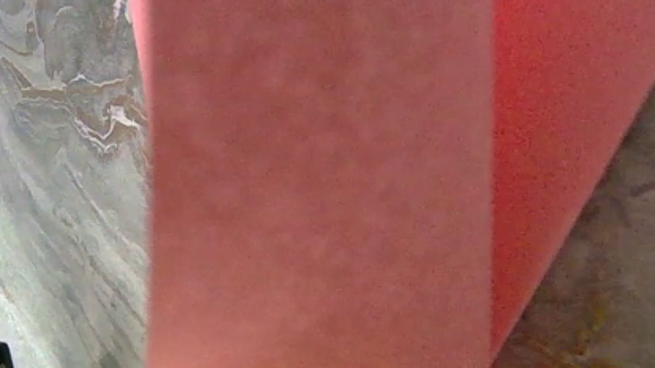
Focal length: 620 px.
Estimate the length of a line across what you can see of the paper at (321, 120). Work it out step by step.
Physical span ≈ 2.8 cm
Edge pixels: (153, 122), (490, 120)
Span in the image = sqrt((490 - 153)^2 + (122 - 120)^2) = 337 px
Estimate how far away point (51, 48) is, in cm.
13.9
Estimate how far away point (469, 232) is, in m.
0.05
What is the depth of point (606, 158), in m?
0.05
